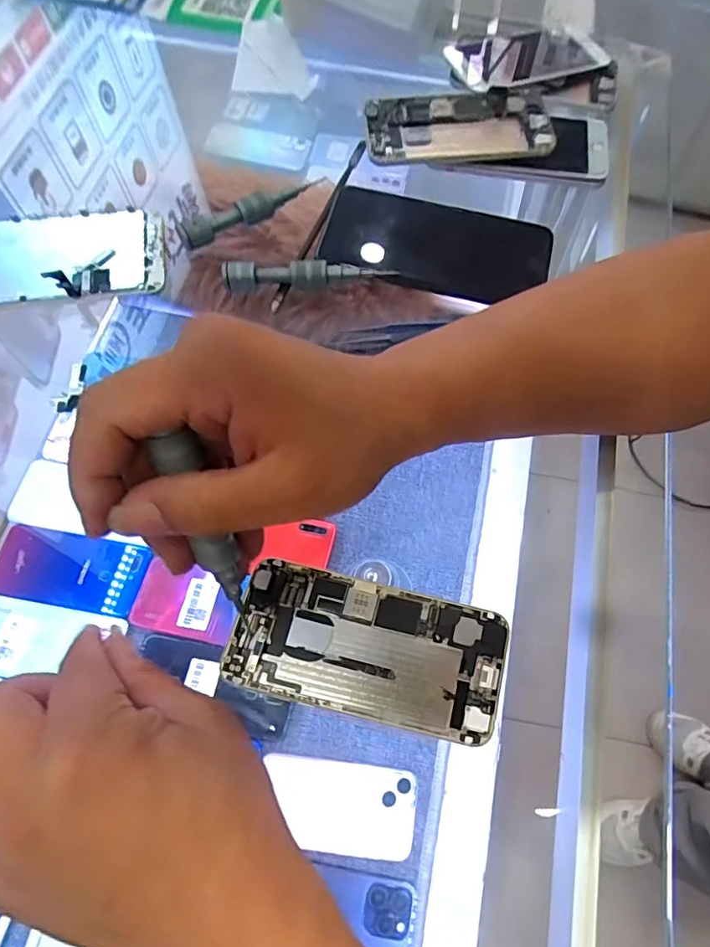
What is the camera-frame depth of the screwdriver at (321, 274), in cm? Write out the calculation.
Edges: (221, 277), (398, 273)
Real span parallel to the image plane ≈ 11.4 cm
Span in the image = √((398 − 221)² + (277 − 273)²) = 177 px
Focal length ≈ 530 px
Distance = focal length × real span / span in the image = 530 × 11.4 / 177 = 34.1 cm
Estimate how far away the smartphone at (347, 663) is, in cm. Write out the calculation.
Edges: (236, 620), (502, 685)
Real span parallel to the image plane ≈ 14.0 cm
Span in the image = √((502 − 236)² + (685 − 620)²) = 274 px
Distance = focal length × real span / span in the image = 530 × 14.0 / 274 = 27.1 cm
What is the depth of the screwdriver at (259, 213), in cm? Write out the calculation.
Edges: (180, 239), (325, 178)
Real span parallel to the image plane ≈ 10.8 cm
Span in the image = √((325 − 180)² + (239 − 178)²) = 157 px
Distance = focal length × real span / span in the image = 530 × 10.8 / 157 = 36.5 cm
